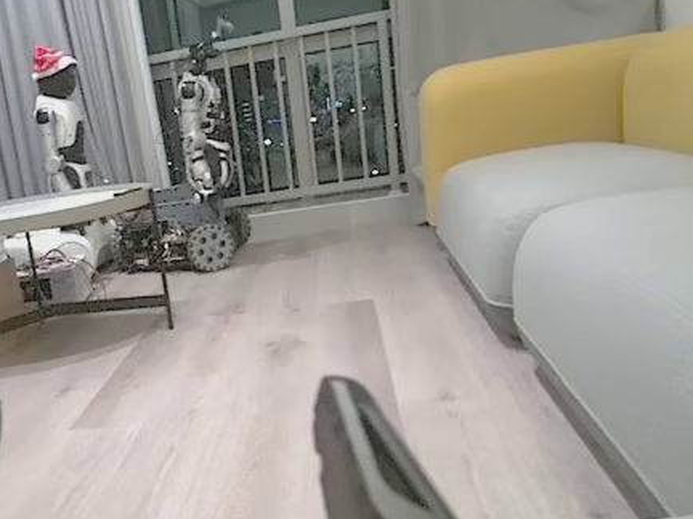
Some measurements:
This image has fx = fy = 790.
Input: Which is further into the scene, the point at (x=169, y=366) or the point at (x=103, y=40)?
A. the point at (x=103, y=40) B. the point at (x=169, y=366)
Output: A.
Input: How much distance separates the camera from the point at (x=329, y=15)?
A. 4.1 m B. 2.6 m C. 1.7 m D. 6.5 m
Output: A.
Input: distance from camera to the point at (x=360, y=109)?
A. 9.8 m B. 6.4 m C. 2.7 m D. 4.1 m
Output: D.
